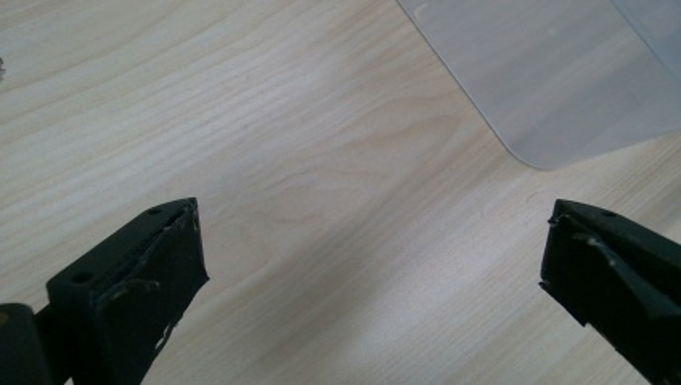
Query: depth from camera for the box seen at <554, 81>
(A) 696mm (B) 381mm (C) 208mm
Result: (C)
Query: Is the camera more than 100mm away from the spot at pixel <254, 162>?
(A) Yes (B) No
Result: (A)
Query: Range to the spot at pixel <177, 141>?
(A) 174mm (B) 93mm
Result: (A)
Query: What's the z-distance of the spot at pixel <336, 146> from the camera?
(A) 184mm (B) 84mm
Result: (A)
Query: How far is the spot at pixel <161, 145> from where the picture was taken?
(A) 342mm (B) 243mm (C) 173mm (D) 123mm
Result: (C)
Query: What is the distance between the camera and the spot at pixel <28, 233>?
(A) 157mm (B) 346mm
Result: (A)
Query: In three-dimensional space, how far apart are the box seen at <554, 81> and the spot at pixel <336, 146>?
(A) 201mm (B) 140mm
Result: (B)
